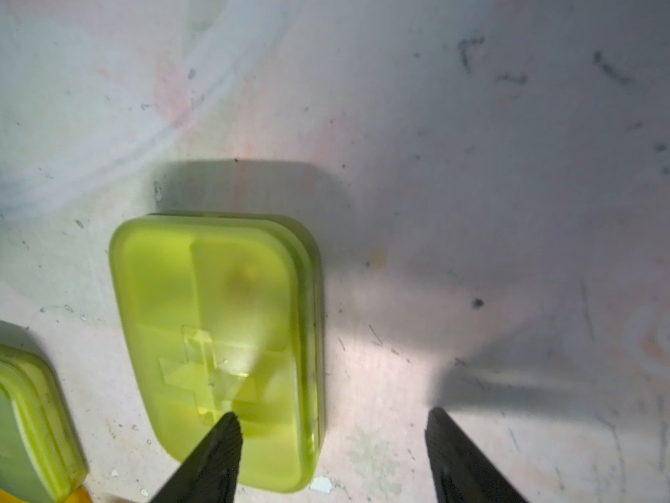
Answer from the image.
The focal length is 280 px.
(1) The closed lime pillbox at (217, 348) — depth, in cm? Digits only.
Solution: 9.2
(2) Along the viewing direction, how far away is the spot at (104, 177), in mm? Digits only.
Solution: 110
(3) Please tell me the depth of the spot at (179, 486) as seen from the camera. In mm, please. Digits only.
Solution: 63
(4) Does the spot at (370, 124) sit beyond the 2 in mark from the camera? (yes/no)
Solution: yes
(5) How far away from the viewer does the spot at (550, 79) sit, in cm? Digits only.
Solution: 7.0
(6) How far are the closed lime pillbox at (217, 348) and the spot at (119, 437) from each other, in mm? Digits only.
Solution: 133
